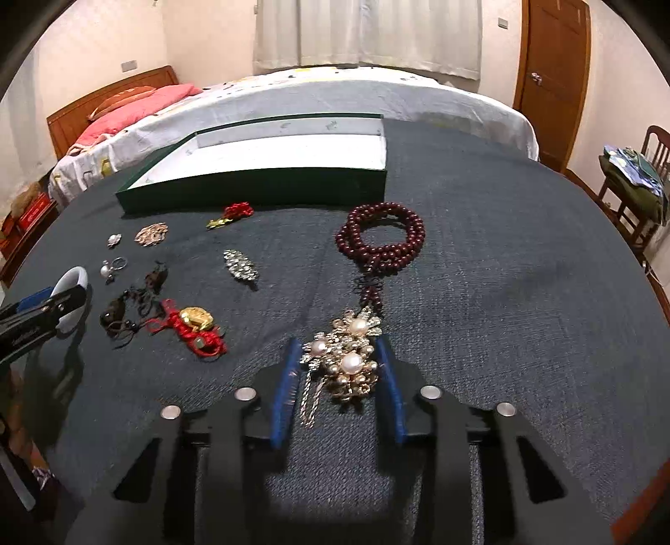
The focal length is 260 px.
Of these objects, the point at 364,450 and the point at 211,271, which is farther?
the point at 211,271

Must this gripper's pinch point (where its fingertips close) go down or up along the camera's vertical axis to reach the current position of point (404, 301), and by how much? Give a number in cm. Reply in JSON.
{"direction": "up", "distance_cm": 2.5}

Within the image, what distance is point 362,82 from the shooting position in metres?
0.450

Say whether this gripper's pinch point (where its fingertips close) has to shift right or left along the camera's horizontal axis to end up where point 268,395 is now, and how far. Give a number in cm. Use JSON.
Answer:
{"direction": "left", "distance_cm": 2.5}

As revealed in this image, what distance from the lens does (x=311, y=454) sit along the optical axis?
9.3cm

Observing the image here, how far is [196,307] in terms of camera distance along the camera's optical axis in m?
0.138

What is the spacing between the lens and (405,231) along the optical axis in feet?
0.616

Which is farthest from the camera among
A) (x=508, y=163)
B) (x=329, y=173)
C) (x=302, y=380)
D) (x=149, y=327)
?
(x=508, y=163)

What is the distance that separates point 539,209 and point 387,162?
7.41 inches

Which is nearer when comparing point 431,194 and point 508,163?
point 431,194

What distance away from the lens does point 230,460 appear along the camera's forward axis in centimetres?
4.8

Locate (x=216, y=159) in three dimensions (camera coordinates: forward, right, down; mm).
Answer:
(315, -179, -177)

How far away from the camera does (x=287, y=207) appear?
8.37 inches

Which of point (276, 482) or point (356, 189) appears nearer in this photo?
point (276, 482)

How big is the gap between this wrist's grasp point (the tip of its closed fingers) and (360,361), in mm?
24

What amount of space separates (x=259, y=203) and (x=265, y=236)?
0.164ft

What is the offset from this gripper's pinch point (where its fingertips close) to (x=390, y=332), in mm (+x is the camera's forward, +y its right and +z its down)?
(3, 26, -10)

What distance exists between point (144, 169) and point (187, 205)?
0.489ft

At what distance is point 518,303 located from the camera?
138mm

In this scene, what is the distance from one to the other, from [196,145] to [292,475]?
49.0cm

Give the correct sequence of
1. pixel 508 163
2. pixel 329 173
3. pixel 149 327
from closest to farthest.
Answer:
pixel 149 327 < pixel 329 173 < pixel 508 163

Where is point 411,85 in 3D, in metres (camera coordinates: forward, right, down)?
(0.437, 0.165, -0.439)

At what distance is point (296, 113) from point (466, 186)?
1.515 feet

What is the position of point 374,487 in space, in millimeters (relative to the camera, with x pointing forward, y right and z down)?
(82, 15, 87)

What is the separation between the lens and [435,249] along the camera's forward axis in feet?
0.566

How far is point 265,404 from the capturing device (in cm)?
7.5

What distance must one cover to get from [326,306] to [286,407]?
73 mm
